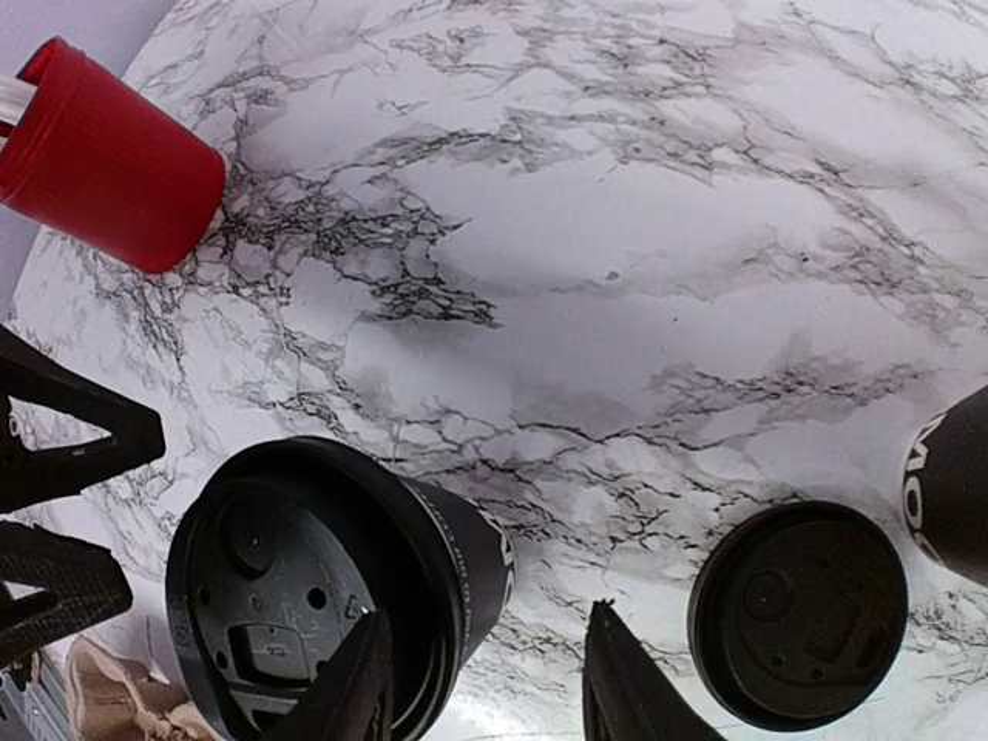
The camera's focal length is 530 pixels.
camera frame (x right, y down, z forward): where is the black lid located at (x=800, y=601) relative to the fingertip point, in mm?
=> (110, 30, 56)
